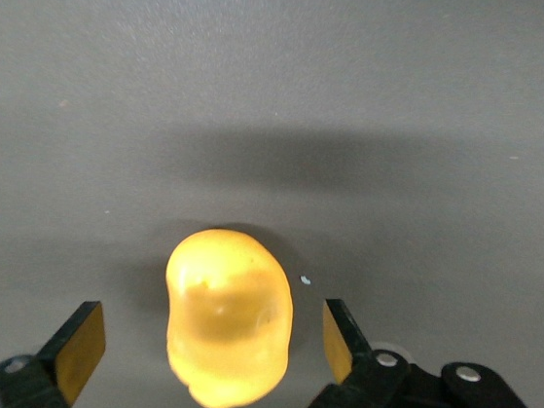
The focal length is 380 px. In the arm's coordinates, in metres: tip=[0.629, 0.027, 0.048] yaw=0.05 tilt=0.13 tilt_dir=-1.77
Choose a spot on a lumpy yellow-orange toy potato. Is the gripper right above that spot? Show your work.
Lumpy yellow-orange toy potato: pixel (230, 299)
Where the gripper would land: (215, 321)
Offset right in the picture ≈ 0.007 m
Offset up in the picture ≈ 0.010 m
Picture right, in the arm's axes = (cos(yaw), sin(yaw)) = (cos(0.05), sin(0.05)) = (0.999, 0.050)
Picture up, in the arm's axes = (-sin(yaw), cos(yaw)) = (-0.050, 0.999)
Move = offset right × picture right + offset up × picture up = 0.007 × (0.999, 0.050) + 0.010 × (-0.050, 0.999) = (0.006, 0.010) m
New position = tip + move = (0.629, 0.027) + (0.006, 0.010) = (0.635, 0.037) m
Distance to move = √(0.006² + 0.010²) = 0.012 m
Lined up (within 0.02 m)? 0.012 < 0.02, so yes
